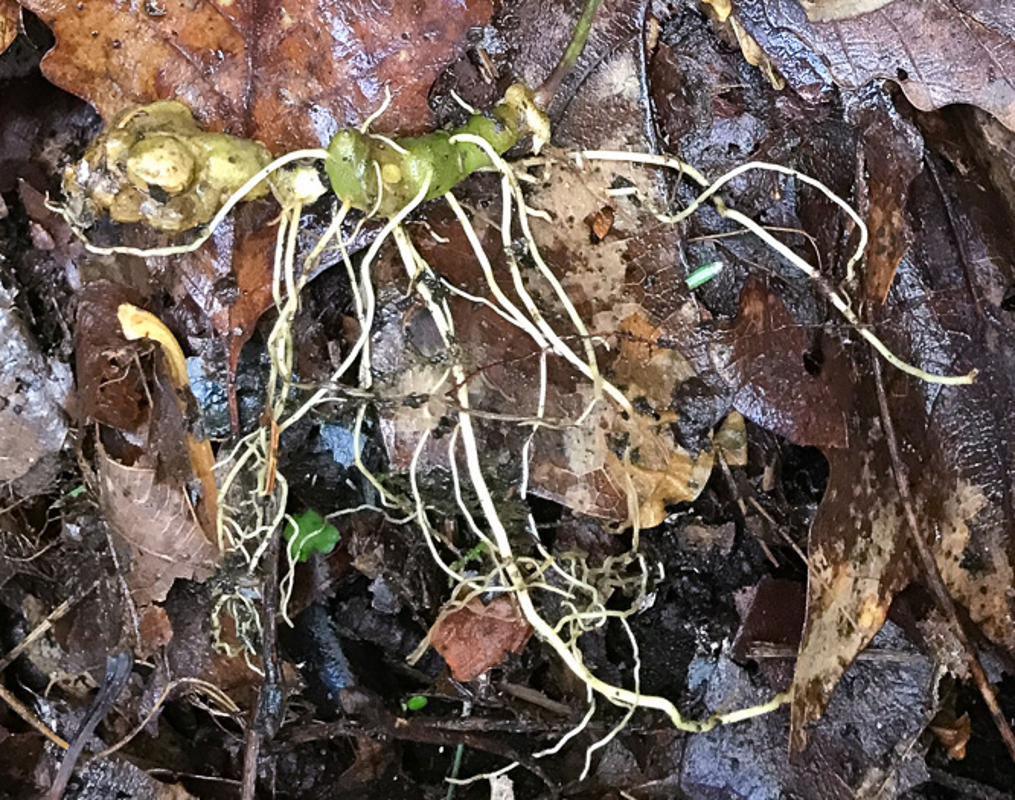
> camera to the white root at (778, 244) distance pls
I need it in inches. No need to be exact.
11 in
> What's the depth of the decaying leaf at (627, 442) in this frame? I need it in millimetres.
271 mm
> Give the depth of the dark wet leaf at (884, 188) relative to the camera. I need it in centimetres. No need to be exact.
27 cm
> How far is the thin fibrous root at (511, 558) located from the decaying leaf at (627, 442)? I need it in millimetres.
32 mm
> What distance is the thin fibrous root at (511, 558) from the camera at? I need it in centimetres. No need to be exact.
27 cm
